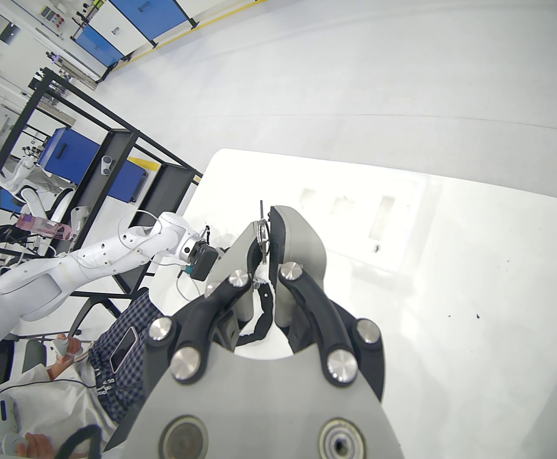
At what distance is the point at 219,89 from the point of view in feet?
6.830

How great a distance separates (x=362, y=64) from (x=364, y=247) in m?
1.527

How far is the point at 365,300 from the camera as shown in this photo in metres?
0.409

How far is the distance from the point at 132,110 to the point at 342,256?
155.72 inches

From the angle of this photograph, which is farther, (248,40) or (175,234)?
(248,40)

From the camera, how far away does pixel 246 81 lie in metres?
1.907

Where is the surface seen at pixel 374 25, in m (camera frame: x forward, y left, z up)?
(1.417, -0.753, 1.434)

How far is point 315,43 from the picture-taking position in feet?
5.390

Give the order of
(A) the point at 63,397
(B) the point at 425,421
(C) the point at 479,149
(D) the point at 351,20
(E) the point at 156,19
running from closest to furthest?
(B) the point at 425,421
(A) the point at 63,397
(C) the point at 479,149
(D) the point at 351,20
(E) the point at 156,19

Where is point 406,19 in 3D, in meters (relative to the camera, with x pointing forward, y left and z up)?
(1.304, -0.929, 1.395)

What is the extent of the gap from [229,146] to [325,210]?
1447 millimetres

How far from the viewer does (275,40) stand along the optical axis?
1925 mm

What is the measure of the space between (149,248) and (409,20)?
206.2cm

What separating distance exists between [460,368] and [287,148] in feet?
4.428

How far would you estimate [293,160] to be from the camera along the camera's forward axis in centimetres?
58.8

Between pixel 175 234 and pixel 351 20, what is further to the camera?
pixel 351 20

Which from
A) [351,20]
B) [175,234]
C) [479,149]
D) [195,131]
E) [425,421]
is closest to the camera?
[425,421]

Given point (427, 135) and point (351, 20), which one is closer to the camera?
point (427, 135)

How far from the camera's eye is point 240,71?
202.0 centimetres

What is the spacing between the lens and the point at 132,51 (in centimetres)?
378.8

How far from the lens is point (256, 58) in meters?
1.966

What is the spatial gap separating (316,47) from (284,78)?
35.8 centimetres

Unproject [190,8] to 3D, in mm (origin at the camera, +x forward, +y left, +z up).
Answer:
(2813, 1208, 3099)
